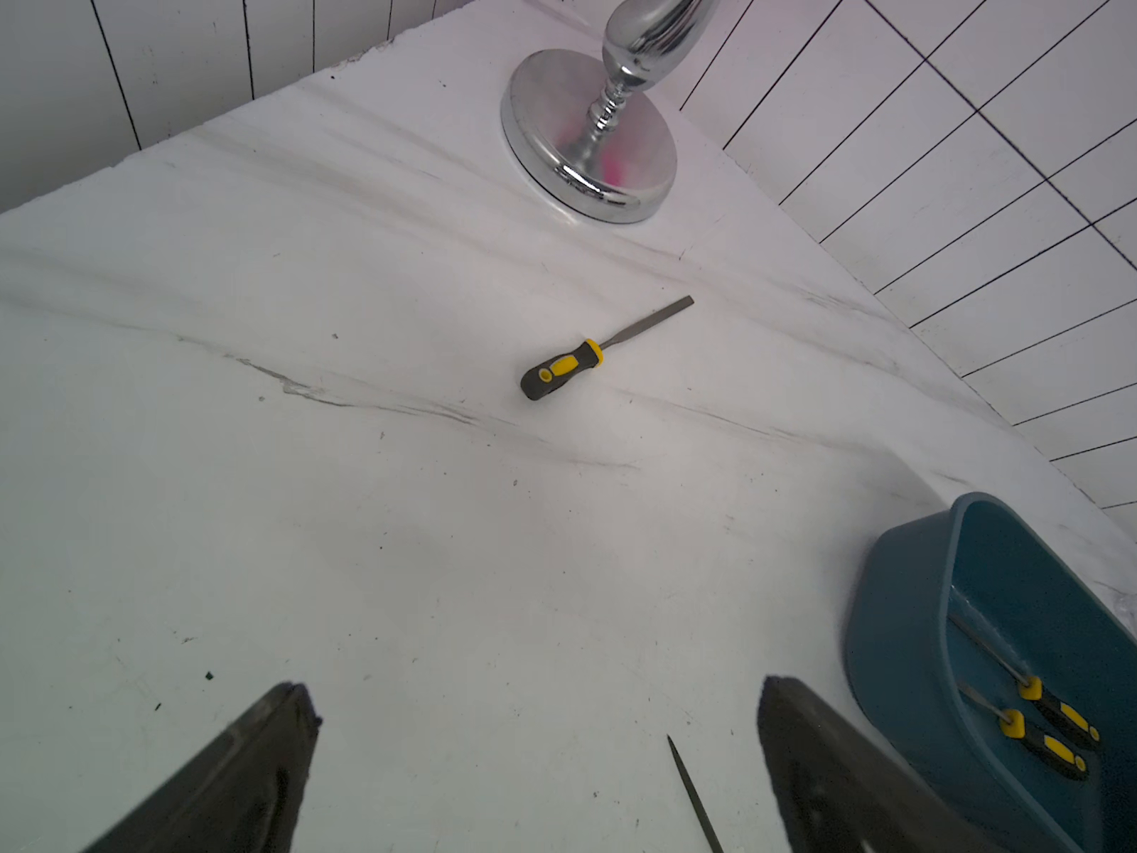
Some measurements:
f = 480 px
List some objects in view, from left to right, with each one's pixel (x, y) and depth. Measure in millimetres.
- yellow black hand file: [551, 374], 273 mm
- silver metal stand: [587, 131], 358 mm
- yellow black hand file: [1051, 750], 318 mm
- yellow black hand file: [1069, 721], 332 mm

